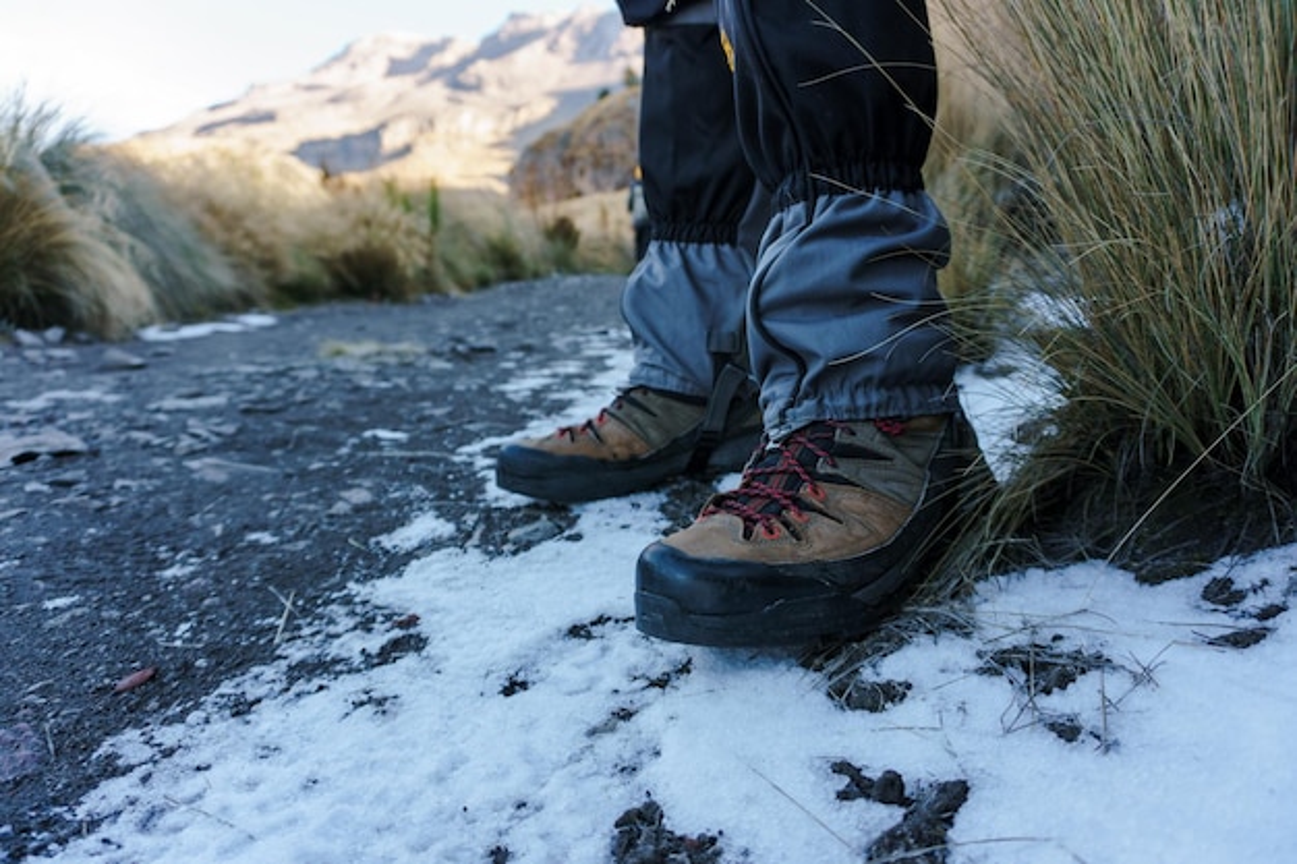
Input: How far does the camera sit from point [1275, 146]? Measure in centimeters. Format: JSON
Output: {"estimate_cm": 74.3}
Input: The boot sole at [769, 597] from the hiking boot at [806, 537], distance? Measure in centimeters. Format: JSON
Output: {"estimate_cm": 5.6}
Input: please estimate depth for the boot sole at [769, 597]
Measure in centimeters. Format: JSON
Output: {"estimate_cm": 79.3}
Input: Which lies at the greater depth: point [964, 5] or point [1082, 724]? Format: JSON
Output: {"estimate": "point [964, 5]"}
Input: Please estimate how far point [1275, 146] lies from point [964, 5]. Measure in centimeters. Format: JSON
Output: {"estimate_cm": 23.7}
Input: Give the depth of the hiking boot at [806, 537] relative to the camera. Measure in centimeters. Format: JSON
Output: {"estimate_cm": 82.2}
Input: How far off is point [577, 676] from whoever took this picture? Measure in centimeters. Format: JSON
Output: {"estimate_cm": 83.5}
